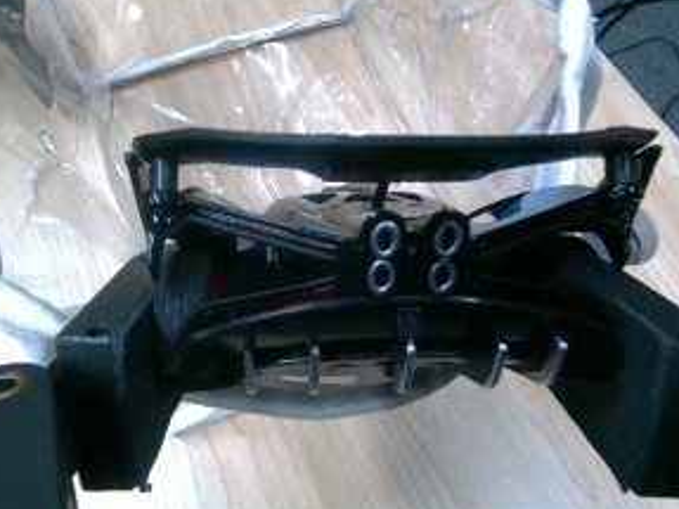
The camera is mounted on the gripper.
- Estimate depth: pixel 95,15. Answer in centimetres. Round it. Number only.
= 38
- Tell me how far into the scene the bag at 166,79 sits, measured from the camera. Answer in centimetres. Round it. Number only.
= 36
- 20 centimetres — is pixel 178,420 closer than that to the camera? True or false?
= False.
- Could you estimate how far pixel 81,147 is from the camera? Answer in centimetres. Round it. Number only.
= 33
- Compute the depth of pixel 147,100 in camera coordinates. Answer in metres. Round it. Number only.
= 0.35
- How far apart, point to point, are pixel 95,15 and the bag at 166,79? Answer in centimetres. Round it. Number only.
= 9
